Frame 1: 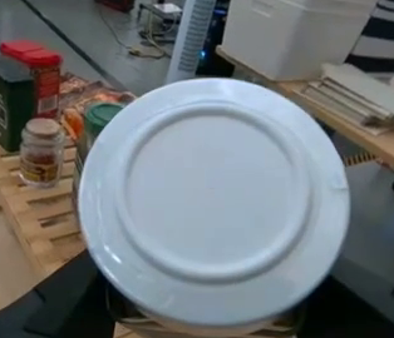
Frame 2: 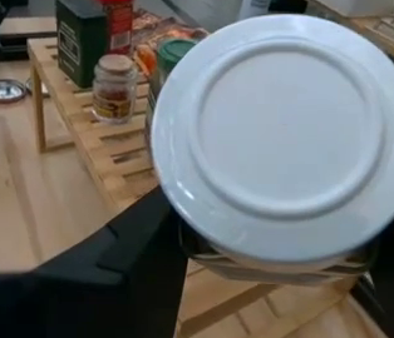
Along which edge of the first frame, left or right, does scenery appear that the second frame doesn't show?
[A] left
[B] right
[B]
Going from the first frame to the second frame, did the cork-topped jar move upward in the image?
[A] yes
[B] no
[A]
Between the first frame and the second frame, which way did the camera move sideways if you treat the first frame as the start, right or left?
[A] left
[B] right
[A]
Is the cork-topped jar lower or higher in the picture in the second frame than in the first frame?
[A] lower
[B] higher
[B]
